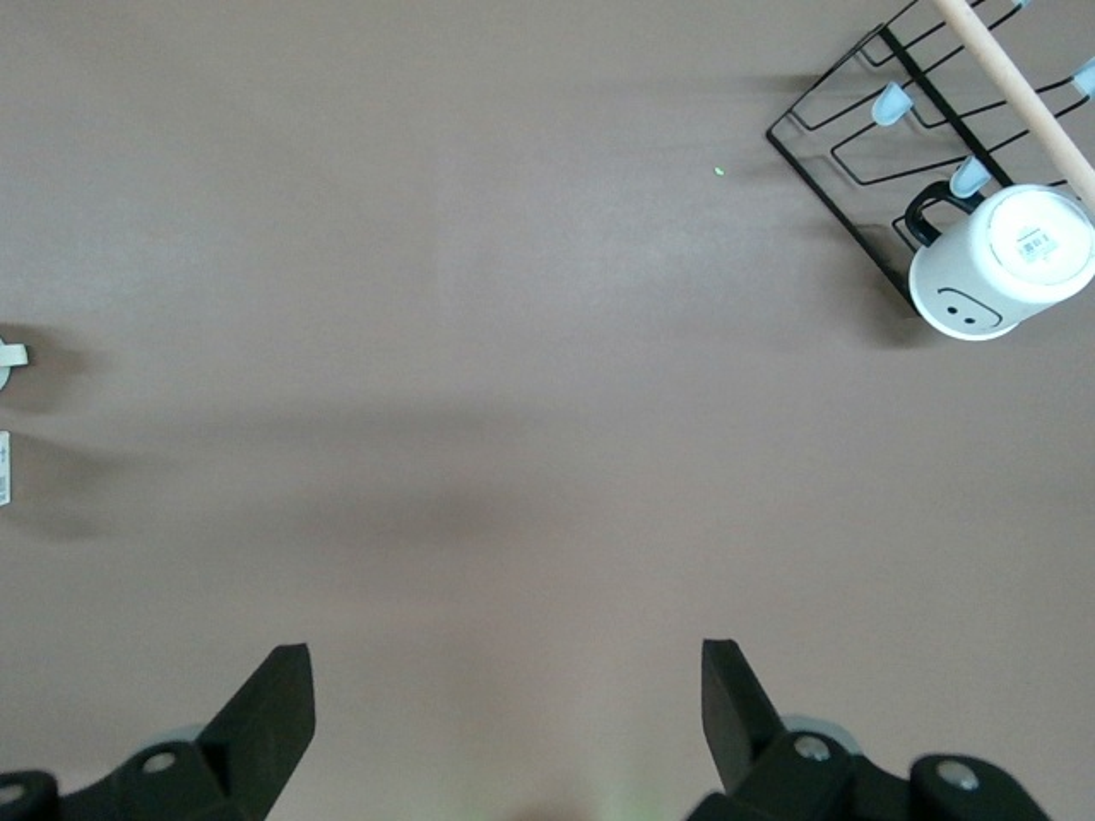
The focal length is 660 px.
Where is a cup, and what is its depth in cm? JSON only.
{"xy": [1017, 255], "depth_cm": 44.2}
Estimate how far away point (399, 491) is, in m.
0.641
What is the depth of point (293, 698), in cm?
13.9
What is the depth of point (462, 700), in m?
0.675
